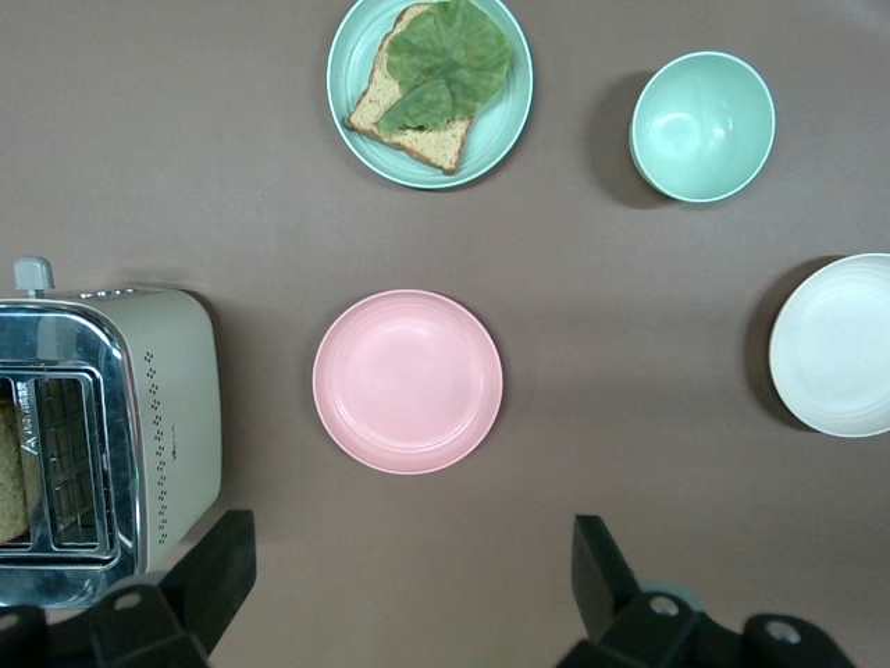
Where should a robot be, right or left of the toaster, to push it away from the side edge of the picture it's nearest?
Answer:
Left
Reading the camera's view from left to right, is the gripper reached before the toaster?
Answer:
No
